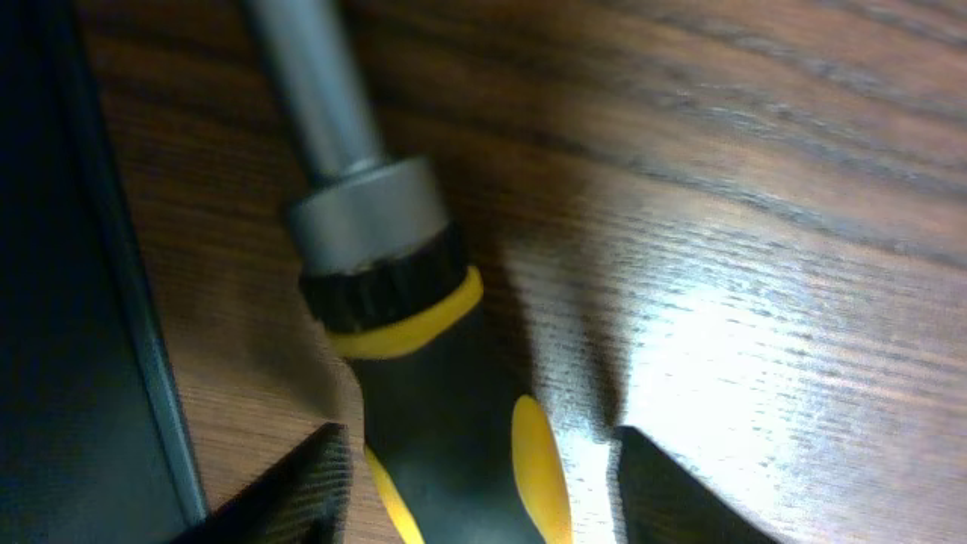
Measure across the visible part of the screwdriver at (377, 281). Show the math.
Physical size ~ 2.3 cm
Edges: (310, 308), (463, 249)
Apparent size = sqrt((463 - 310)**2 + (308 - 249)**2) = 164 px
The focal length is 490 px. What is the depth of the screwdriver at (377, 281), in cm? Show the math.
Distance from the camera = focal length * physical size / apparent size = 490 * 2.3 / 164 = 6.9 cm
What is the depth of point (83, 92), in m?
0.078
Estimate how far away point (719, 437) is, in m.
0.103
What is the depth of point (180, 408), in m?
0.107
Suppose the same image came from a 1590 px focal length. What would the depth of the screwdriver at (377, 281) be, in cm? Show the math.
Distance from the camera = focal length * physical size / apparent size = 1590 * 2.3 / 164 = 22.3 cm
